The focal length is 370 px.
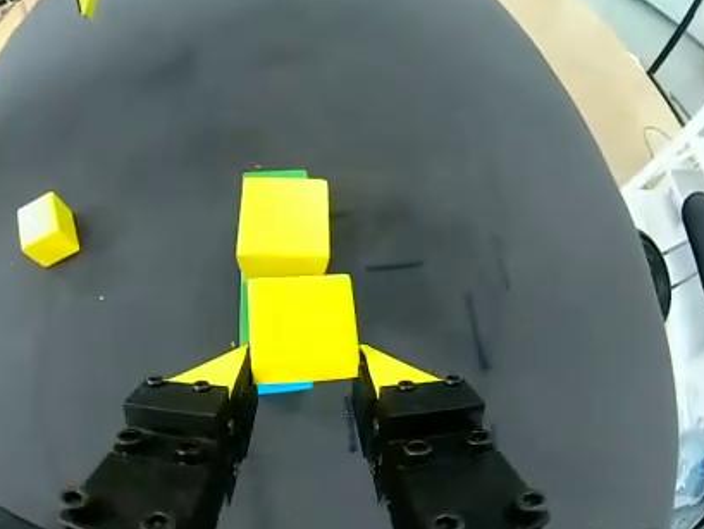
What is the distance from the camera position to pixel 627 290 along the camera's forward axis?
9.46 inches

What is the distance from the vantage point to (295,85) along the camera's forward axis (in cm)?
25.6

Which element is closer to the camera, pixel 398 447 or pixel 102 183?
pixel 398 447

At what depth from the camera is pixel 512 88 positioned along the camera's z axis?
0.301 m

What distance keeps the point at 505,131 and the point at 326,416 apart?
0.256 m

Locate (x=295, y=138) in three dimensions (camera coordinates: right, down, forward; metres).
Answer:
(-0.038, -0.086, 0.237)

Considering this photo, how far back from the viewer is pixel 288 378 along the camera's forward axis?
95 mm

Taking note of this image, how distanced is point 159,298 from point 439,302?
0.161 meters

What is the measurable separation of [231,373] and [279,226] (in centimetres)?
4.9

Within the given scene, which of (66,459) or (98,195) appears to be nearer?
(66,459)

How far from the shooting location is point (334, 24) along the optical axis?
0.295 m

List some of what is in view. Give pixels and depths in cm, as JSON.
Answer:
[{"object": "held yellow cube", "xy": [300, 326], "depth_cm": 10.2}]

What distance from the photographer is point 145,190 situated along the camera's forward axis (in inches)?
8.04

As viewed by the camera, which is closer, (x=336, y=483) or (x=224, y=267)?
(x=336, y=483)

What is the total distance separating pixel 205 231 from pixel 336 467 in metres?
0.153

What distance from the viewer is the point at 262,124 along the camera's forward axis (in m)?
0.237

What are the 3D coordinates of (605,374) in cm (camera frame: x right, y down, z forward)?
(18.6, 8.6, 21.1)

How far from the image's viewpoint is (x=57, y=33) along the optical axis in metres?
0.246
